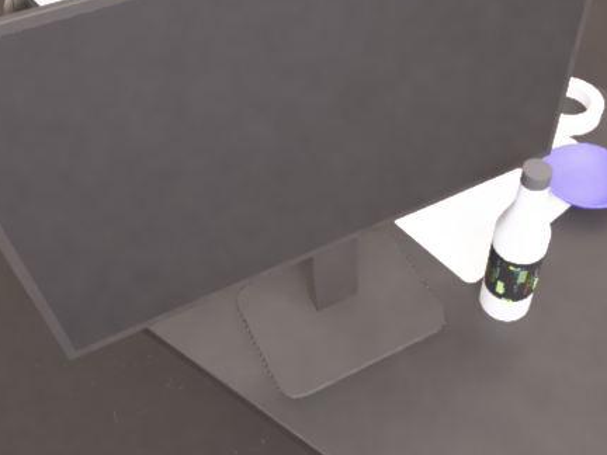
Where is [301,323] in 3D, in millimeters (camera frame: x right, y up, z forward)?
(-2, -114, 843)

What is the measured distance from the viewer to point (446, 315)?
2.748 feet

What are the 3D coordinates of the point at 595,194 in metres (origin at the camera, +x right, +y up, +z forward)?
(0.404, 0.045, 0.946)

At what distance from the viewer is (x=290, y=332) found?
83.7cm

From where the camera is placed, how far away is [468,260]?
0.895 m

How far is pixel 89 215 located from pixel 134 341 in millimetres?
1187

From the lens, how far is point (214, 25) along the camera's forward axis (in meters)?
0.498

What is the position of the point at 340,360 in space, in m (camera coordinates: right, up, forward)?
(0.043, -0.152, 0.808)

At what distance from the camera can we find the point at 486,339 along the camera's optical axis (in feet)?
2.698

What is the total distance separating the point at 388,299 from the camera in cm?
85.5

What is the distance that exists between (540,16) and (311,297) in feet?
1.361

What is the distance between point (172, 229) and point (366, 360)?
300mm

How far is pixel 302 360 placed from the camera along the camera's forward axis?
0.812m

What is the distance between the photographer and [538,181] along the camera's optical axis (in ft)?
2.196

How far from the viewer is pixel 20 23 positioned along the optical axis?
0.439m
